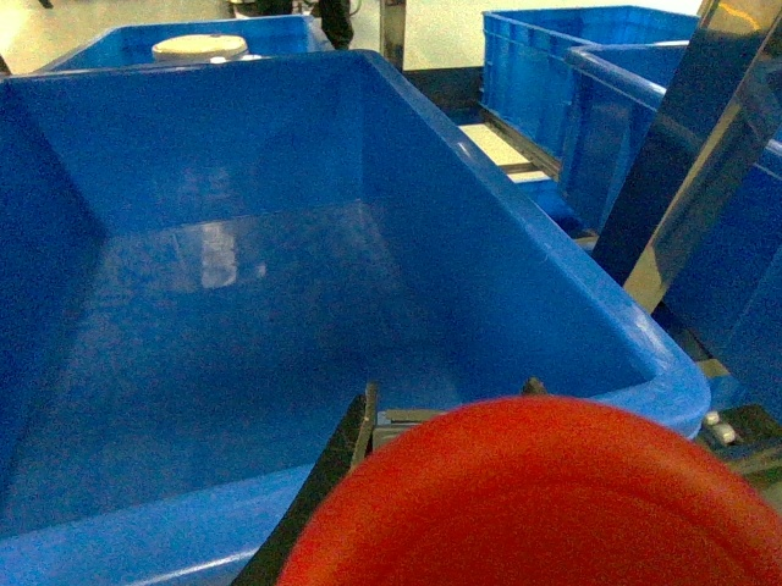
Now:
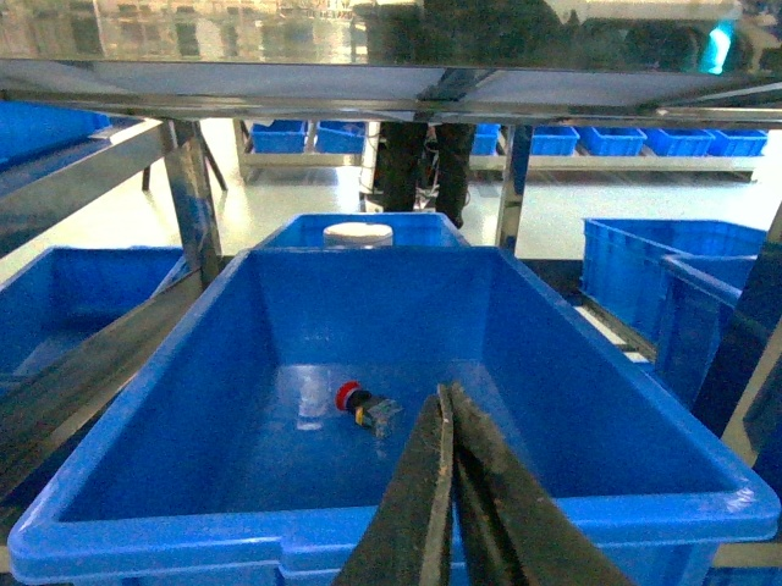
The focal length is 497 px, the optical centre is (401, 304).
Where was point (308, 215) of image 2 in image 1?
[130, 28]
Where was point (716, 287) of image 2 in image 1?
[629, 82]
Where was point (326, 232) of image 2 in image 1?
[156, 50]
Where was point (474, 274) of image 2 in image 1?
[338, 90]
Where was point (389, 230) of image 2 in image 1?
[241, 42]
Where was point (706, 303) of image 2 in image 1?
[617, 104]
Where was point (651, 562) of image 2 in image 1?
hidden
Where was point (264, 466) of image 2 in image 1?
[86, 374]
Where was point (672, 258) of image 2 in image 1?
[580, 50]
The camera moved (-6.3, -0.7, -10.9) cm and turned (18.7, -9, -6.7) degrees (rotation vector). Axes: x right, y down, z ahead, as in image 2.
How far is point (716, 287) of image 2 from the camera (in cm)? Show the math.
Same point in image 1: (629, 82)
Lens distortion: small
With the camera's turn undone = (629, 82) rotated by (-18.7, 9, 6.7) degrees = (724, 278)
Disparity in y = 278 - 287 = -9 px, too small to triangulate
Estimated depth ≈ 54.2 cm
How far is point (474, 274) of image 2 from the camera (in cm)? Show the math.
Same point in image 1: (338, 90)
Lens distortion: small
With the camera's turn undone = (338, 90) rotated by (-18.7, 9, 6.7) degrees = (433, 264)
Disparity in x = 433 - 474 = -41 px
Pixels from centre = 433 - 401 = 32 px
Depth = (focal length · move right - pixels from centre · move ahead) / disparity = (497 · (-6.3) - 32 · (-10.9)) / (-41) = (-3131.1 - (-348.8)) / (-41) = -2782.3 / (-41) = 67.9 cm
